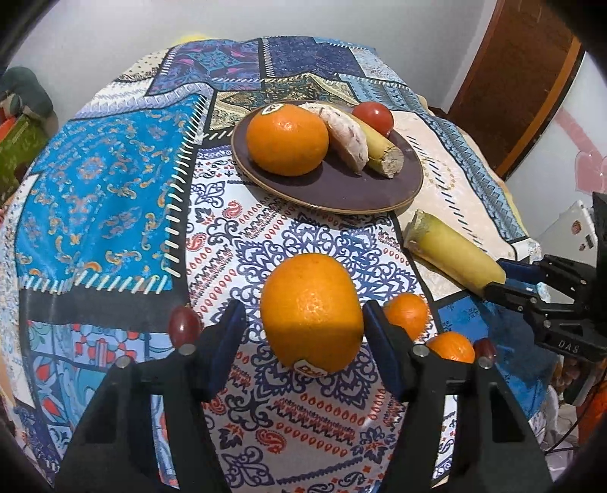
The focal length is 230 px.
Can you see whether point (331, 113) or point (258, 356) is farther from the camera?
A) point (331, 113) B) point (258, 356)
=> A)
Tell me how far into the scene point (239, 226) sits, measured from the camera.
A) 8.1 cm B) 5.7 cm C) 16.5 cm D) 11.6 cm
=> C)
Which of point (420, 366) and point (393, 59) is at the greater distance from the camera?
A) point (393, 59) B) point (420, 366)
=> A)
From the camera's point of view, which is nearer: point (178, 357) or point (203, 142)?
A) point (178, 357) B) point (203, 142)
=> A)
